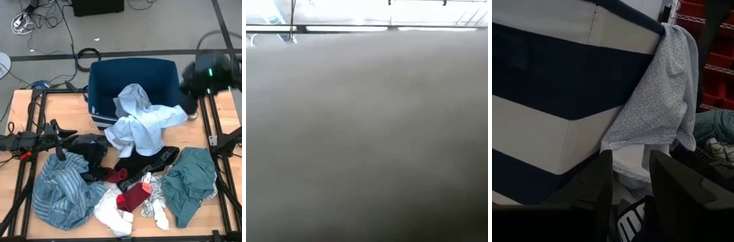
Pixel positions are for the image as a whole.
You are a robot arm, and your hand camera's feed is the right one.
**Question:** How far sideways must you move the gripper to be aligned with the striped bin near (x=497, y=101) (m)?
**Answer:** Close to 0.119 m to the left.

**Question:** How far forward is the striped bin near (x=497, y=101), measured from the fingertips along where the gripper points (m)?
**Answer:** The striped bin near (x=497, y=101): 0.102 m.

